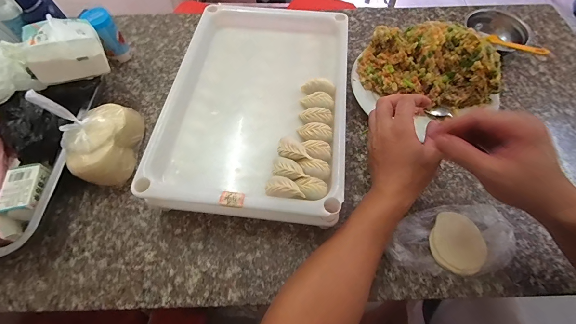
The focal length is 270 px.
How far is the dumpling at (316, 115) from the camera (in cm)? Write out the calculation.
Endpoints: (299, 114), (333, 117)
Actual size ≈ 5.1 cm
Size in pixels = √((333 - 299)² + (117 - 114)²) = 34 px
Depth = focal length × actual size / size in pixels = 270 × 5.1 / 34 = 40.5 cm
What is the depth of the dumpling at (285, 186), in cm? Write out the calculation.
Endpoints: (265, 191), (305, 195)
Actual size ≈ 4.9 cm
Size in pixels = √((305 - 265)² + (195 - 191)²) = 40 px
Depth = focal length × actual size / size in pixels = 270 × 4.9 / 40 = 33.1 cm
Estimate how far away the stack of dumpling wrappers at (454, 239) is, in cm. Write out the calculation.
Endpoints: (458, 212), (458, 275)
Actual size ≈ 8.6 cm
Size in pixels = 275 - 212 = 63 px
Depth = focal length × actual size / size in pixels = 270 × 8.6 / 63 = 36.9 cm
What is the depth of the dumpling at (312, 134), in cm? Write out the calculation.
Endpoints: (297, 130), (332, 133)
Actual size ≈ 5.1 cm
Size in pixels = √((332 - 297)² + (133 - 130)²) = 35 px
Depth = focal length × actual size / size in pixels = 270 × 5.1 / 35 = 39.3 cm
